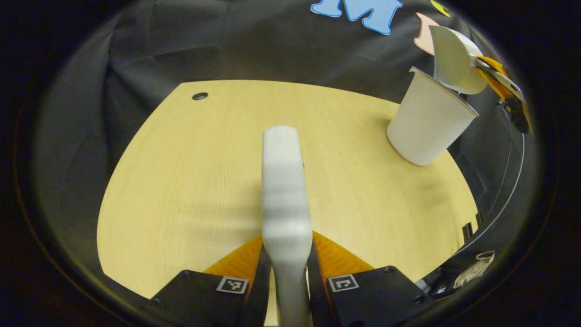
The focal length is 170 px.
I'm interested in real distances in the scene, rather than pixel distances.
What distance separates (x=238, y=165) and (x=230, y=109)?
0.786 feet

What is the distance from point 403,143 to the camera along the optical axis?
435mm

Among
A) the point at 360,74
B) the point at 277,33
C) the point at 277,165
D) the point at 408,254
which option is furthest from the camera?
the point at 360,74

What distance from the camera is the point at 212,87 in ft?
1.796

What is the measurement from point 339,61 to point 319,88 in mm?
171

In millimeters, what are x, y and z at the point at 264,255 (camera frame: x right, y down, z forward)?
(-18, 77, 105)

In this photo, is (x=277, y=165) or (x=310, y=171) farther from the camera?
(x=310, y=171)

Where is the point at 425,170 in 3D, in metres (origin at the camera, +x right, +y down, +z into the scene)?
(0.456, 0.032, 0.431)

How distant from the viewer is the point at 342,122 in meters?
0.510

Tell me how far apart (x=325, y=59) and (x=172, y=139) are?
0.653 m

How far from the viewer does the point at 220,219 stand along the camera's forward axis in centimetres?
25.9

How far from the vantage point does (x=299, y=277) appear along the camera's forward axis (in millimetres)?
96

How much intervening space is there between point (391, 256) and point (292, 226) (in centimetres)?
29.5

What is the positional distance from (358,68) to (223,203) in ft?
2.572

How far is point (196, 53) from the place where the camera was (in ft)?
1.459

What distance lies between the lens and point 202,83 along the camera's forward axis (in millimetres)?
560

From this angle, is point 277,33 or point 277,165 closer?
point 277,165

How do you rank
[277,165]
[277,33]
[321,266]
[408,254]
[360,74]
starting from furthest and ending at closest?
[360,74] → [277,33] → [408,254] → [277,165] → [321,266]

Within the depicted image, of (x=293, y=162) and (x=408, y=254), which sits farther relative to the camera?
(x=408, y=254)

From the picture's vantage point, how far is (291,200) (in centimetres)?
12.4

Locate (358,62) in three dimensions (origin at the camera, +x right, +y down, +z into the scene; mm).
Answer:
(307, -503, 568)

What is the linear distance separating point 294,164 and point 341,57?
684 millimetres

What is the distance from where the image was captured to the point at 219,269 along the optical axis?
0.264ft
